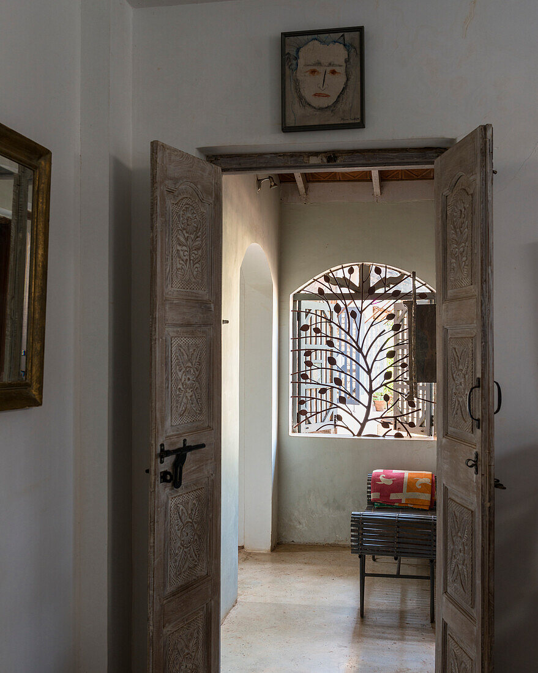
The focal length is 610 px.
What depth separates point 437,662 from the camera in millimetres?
2682

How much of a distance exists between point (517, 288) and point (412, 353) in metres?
2.50

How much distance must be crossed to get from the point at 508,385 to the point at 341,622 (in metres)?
2.19

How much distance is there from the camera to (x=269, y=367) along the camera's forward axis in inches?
219

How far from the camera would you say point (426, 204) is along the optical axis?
575 cm

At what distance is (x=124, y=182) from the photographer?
9.42 feet

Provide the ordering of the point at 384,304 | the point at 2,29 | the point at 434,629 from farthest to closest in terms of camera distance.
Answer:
the point at 384,304, the point at 434,629, the point at 2,29

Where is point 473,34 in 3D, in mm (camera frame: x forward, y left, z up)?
(2727, -910, 1345)

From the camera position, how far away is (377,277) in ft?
19.2

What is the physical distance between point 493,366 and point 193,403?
1.25 metres

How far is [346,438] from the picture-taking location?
5738 millimetres

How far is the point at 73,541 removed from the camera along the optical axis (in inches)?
106

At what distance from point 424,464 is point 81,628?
3658 mm

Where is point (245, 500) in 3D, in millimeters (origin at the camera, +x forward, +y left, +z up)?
(5461, 207, -1466)

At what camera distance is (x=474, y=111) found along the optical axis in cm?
273

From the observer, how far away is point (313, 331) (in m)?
5.99

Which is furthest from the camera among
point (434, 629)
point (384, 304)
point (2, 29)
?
point (384, 304)

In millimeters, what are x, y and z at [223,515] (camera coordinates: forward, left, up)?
(3961, 293, -1158)

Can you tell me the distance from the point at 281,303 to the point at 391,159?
318 cm

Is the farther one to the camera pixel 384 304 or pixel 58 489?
pixel 384 304

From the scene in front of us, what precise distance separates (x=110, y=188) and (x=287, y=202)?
3.43 metres

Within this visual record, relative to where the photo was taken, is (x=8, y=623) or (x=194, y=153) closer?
(x=8, y=623)
